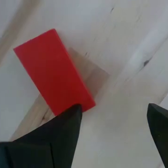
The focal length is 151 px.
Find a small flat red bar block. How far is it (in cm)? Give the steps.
Pixel: (54, 71)
Opposite edges: (33, 38), (71, 106)
Span in the image = sqrt((71 - 33)^2 + (106 - 38)^2) = 78 px
True span: about 4.6 cm
Distance from the camera = focal length * true span / span in the image = 151 * 4.6 / 78 = 8.9 cm
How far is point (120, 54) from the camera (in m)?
0.107
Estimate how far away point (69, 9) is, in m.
0.097
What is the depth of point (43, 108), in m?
0.108
